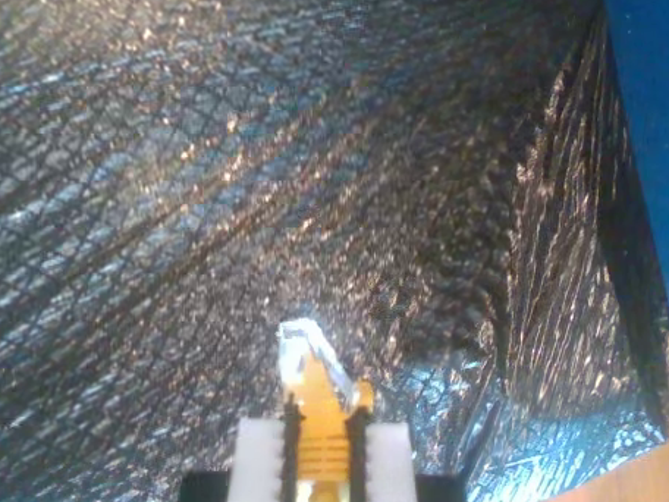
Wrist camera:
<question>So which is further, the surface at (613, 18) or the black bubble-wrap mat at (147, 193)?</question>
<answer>the surface at (613, 18)</answer>
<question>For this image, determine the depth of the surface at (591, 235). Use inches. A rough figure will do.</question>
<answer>roughly 15 inches</answer>
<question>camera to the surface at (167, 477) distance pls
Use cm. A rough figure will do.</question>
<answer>roughly 34 centimeters</answer>
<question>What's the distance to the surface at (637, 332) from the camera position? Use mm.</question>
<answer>roughly 382 millimeters</answer>
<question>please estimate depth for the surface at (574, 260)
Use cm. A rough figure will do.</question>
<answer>roughly 37 centimeters</answer>
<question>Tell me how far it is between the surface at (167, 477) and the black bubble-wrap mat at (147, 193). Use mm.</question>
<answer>roughly 109 millimeters</answer>
